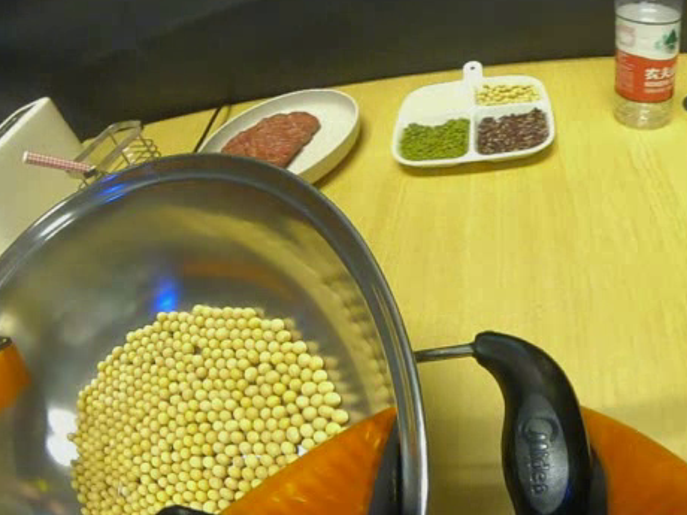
Question: How much distance separates the camera from the spot at <463, 335>, in centimeters?
Answer: Roughly 29.8 centimetres.

Question: Depth check: which is nearer the camera, the spot at <100, 367> or the spot at <357, 502>?
Answer: The spot at <357, 502>.

Question: Which is more close to camera, the spot at <517, 411> or the spot at <510, 242>?
Answer: The spot at <517, 411>.

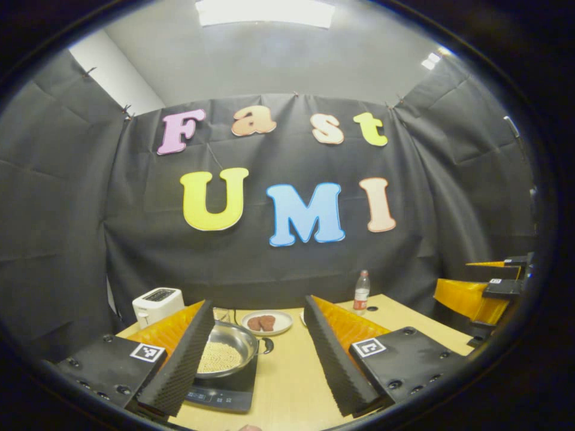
Question: How much distance separates the camera from the spot at <403, 202>, in centimeters?
Answer: Roughly 98.9 centimetres.

Question: Depth check: which is nearer the camera, the spot at <315, 273> or the spot at <369, 316>?
Answer: The spot at <369, 316>.

Question: Which is more close to camera, the spot at <161, 213> or the spot at <299, 338>?
Answer: The spot at <299, 338>.

